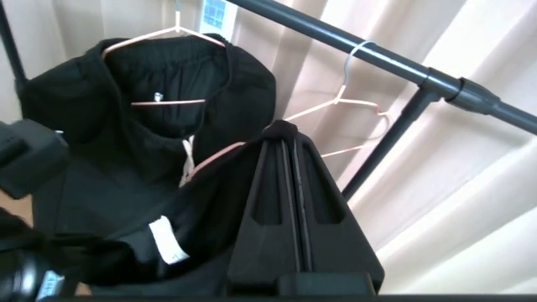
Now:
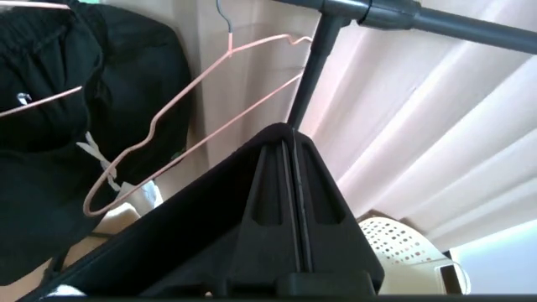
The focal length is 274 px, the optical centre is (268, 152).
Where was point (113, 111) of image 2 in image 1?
[211, 126]
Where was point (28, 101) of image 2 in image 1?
[160, 100]
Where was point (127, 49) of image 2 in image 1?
[241, 84]
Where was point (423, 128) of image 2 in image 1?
[468, 223]
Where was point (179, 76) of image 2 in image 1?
[265, 118]
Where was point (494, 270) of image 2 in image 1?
out of view
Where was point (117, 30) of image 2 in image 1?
[241, 68]
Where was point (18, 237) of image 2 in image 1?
[89, 209]
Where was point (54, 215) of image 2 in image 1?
[125, 199]
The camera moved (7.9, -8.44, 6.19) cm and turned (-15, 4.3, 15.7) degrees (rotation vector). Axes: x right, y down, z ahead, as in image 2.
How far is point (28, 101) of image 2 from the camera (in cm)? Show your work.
Match in image 1: (160, 100)
Lens distortion: too large to triangulate
Depth: about 40.1 cm
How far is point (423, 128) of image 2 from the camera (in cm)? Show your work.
Match in image 1: (468, 223)
Lens distortion: small
Without the rotation = (468, 223) rotated by (15, -4.3, -15.7) degrees = (438, 99)
Parallax in y = 99 - 128 = -29 px
Pixels from centre = 99 - 152 = -53 px
Depth = (focal length * move down - pixels from centre * move ahead) / parallax = (274 * (-8.44) - (-53) * 6.19) / (-29) = (-2312.56 - (-328.07)) / (-29) = -1984.49 / (-29) = 68.4 cm
